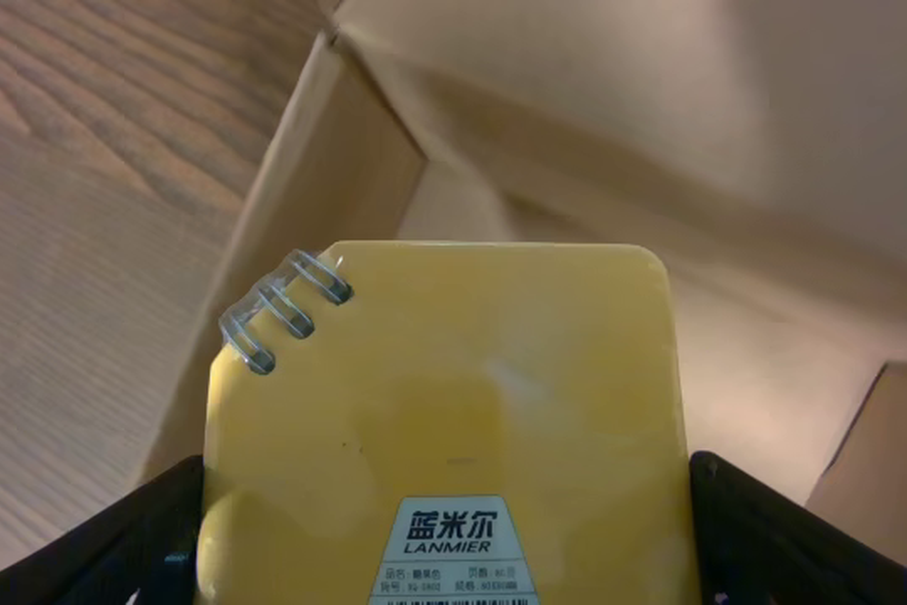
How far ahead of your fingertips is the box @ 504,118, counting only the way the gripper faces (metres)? 0.06
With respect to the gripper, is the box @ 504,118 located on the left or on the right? right
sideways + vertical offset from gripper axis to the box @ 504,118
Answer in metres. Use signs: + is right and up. [0.01, 0.06]
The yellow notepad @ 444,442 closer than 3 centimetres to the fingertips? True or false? True.
